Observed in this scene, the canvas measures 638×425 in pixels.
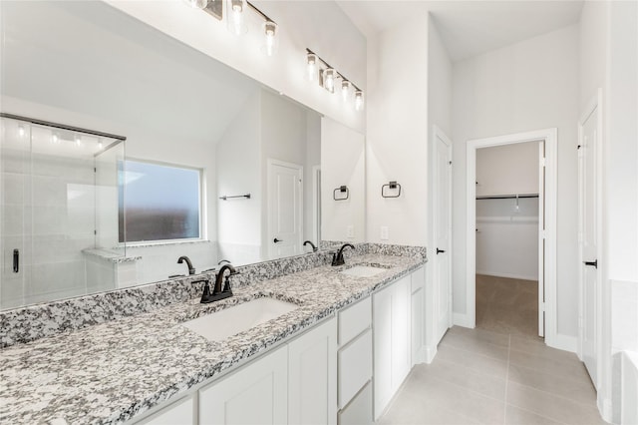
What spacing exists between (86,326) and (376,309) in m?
1.38

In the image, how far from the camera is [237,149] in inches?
62.1

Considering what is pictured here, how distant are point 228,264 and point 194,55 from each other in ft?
3.42

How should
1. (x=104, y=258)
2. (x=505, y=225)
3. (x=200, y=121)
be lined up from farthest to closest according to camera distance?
(x=505, y=225)
(x=200, y=121)
(x=104, y=258)

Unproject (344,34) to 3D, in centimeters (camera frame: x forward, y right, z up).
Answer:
(253, 23, 158)

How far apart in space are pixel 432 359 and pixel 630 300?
142 centimetres

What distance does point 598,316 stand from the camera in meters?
1.89

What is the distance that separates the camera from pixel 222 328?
1.25m

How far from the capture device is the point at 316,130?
7.23 ft

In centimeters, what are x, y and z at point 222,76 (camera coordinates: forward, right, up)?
(152, -52, 73)

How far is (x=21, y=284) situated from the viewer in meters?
0.89

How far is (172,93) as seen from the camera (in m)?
1.31

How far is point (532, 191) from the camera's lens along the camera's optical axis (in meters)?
5.22

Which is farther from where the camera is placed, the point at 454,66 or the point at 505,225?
the point at 505,225

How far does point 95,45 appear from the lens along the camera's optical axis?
1.04m

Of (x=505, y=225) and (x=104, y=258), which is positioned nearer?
(x=104, y=258)

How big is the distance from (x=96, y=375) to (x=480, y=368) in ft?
8.80

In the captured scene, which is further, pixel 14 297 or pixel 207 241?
pixel 207 241

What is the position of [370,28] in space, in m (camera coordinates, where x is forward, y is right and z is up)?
(2.74, 0.50, 1.78)

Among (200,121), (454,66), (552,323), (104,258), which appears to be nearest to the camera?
(104,258)

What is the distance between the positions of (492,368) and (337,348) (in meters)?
1.81

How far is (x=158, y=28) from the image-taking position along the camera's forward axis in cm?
122

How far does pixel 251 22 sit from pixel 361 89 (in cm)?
140
